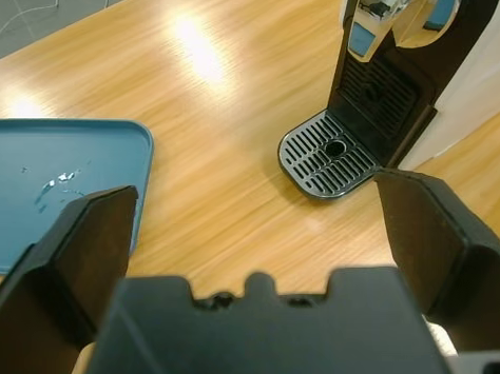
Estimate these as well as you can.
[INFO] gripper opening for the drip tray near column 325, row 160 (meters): 0.08
